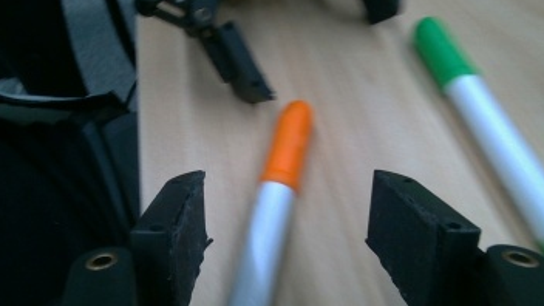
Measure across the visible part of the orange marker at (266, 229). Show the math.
Real size ~ 1.4 cm
Edges: (249, 225), (285, 235)
Size in the image = sqrt((285 - 249)**2 + (235 - 225)**2) = 37 px
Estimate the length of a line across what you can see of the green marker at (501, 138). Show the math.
Real size ~ 1.6 cm
Edges: (484, 151), (516, 129)
Size in the image = sqrt((516 - 484)**2 + (151 - 129)**2) = 39 px
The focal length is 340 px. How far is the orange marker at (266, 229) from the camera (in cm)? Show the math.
Depth = focal length * real size / size in the image = 340 * 1.4 / 37 = 12.9 cm
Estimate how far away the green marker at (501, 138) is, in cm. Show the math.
Depth = focal length * real size / size in the image = 340 * 1.6 / 39 = 13.9 cm
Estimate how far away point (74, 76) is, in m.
0.368
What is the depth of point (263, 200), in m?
0.132
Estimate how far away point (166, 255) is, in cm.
6.7
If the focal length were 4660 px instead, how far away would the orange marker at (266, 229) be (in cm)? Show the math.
Depth = focal length * real size / size in the image = 4660 * 1.4 / 37 = 176.3 cm
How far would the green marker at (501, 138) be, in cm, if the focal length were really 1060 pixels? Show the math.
Depth = focal length * real size / size in the image = 1060 * 1.6 / 39 = 43.5 cm
